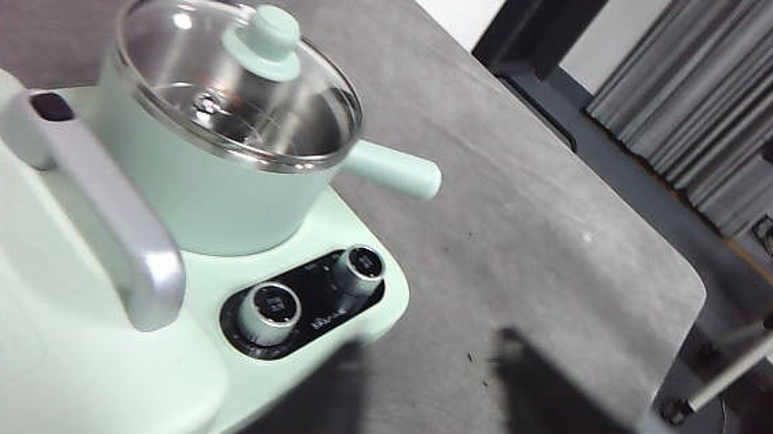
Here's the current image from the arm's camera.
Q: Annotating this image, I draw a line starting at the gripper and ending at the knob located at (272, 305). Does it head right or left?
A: left
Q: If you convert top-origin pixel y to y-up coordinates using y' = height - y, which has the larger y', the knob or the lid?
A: the lid
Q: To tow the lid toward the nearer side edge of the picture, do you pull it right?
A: no
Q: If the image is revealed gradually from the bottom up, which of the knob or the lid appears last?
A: the lid
